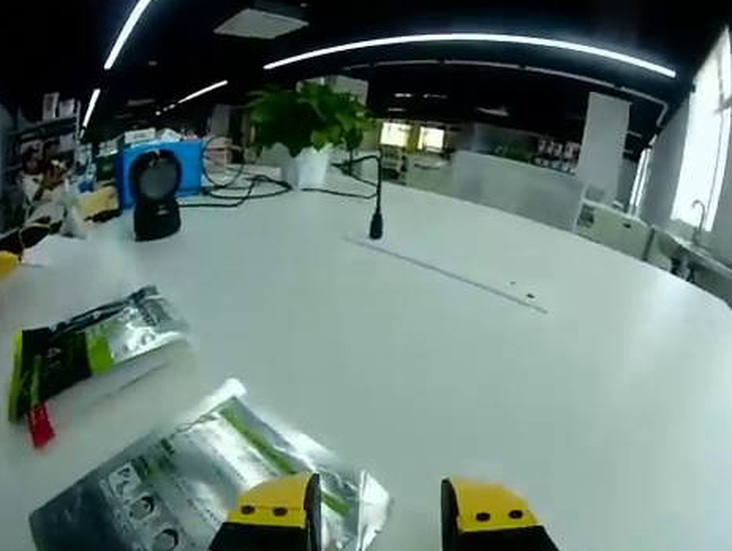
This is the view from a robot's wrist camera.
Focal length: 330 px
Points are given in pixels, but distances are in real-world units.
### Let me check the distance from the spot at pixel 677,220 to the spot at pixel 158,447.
159.4 in

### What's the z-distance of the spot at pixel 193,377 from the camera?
7.4 in

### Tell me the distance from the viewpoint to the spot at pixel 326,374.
8.0 in

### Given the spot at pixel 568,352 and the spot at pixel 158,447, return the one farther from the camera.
the spot at pixel 568,352

